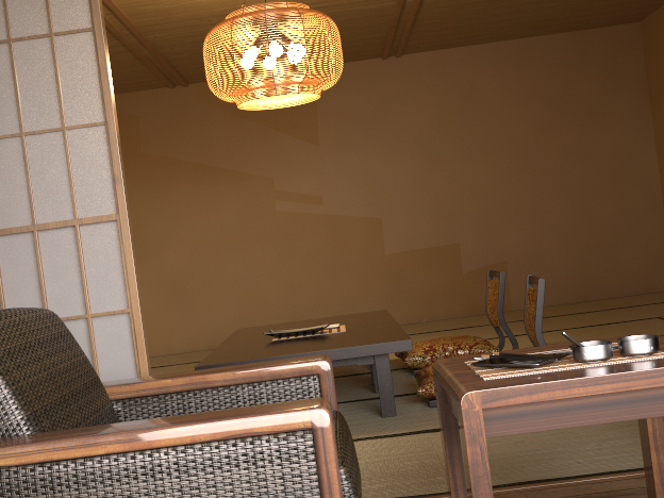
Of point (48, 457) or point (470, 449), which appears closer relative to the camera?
point (48, 457)

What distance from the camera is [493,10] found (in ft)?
24.6

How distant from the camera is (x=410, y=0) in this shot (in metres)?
6.84

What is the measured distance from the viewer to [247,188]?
8.84m

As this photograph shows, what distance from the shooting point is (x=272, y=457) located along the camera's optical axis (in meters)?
1.75

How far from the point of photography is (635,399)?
1.90 metres

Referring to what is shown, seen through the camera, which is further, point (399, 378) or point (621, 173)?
point (621, 173)

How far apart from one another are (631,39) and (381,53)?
233cm

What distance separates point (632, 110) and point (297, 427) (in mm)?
7812

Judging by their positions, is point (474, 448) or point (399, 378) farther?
point (399, 378)

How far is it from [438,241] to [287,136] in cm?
172

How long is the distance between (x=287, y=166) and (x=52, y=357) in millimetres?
6729

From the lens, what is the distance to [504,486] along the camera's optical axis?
9.77 ft

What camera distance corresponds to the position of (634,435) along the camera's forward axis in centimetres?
343

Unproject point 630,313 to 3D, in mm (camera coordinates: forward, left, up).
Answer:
(7396, -2316, -501)

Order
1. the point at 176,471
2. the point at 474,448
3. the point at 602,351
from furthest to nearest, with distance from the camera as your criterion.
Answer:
the point at 602,351 → the point at 474,448 → the point at 176,471

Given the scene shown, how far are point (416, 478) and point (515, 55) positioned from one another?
6354 mm

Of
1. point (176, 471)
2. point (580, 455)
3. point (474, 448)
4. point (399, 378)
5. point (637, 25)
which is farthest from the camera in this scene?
point (637, 25)

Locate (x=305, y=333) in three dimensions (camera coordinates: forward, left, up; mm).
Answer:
(5133, 143, -461)

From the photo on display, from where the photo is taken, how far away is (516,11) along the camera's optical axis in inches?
302

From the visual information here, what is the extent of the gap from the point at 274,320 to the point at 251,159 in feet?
5.03

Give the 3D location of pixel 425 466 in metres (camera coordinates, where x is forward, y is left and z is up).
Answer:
(3.36, -0.33, -0.77)

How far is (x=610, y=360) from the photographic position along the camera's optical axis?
2.04 m
